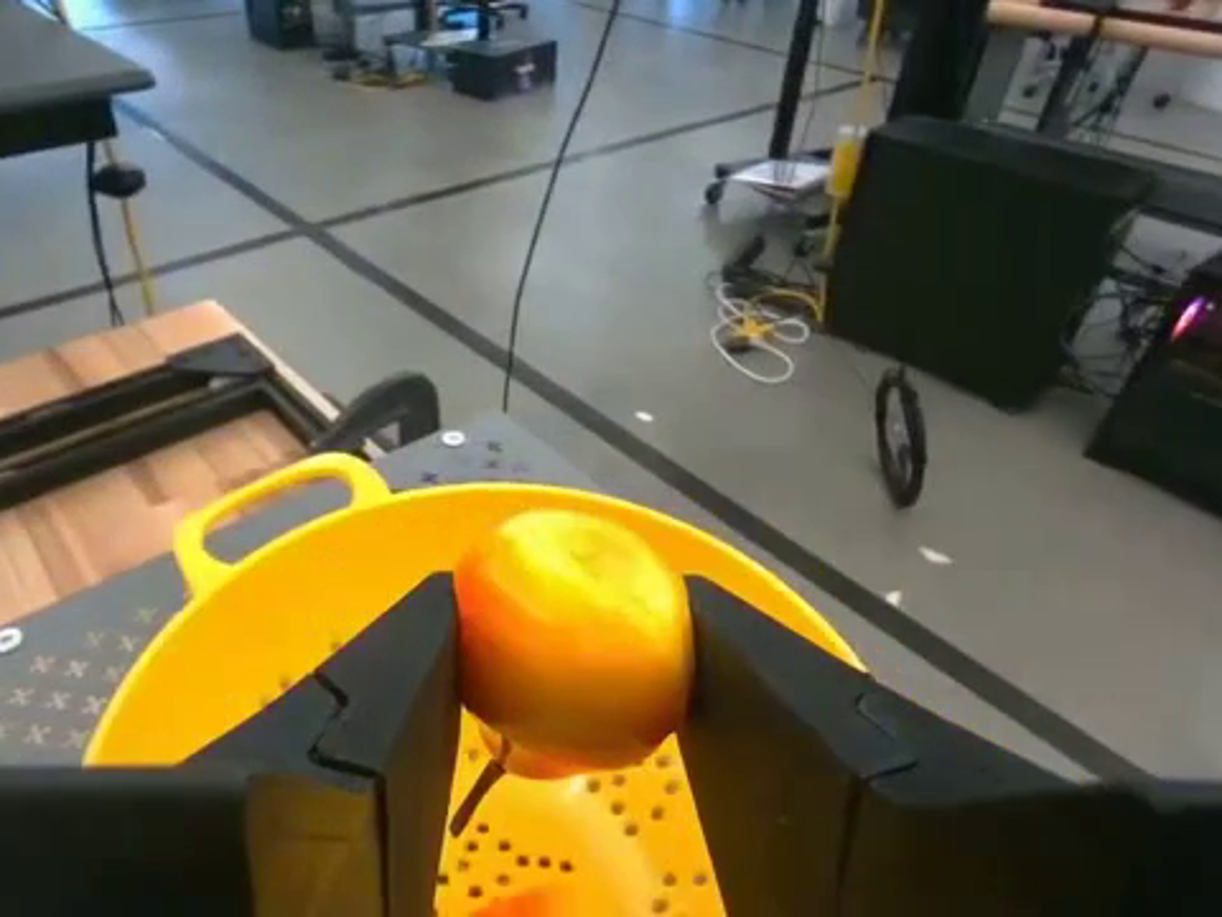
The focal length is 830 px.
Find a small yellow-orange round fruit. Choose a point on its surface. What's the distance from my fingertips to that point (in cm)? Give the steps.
Where the fingertips would meet: at (586, 608), depth ~ 10.9 cm
Small yellow-orange round fruit: at (574, 607), depth ~ 8.9 cm
Forward = object depth - fingertip depth = 8.9 - 10.9 = -2.0 cm
Right of the fingertips ~ -0.3 cm
Down from the fingertips ~ -0.3 cm
Total distance = sqrt(forward**2 + right**2 + down**2) = sqrt((-2.0)**2 + (-0.3)**2 + (-0.3)**2) = 2.0 cm
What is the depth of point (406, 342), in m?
2.381
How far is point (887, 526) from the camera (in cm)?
179.3
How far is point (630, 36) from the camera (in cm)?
520.3
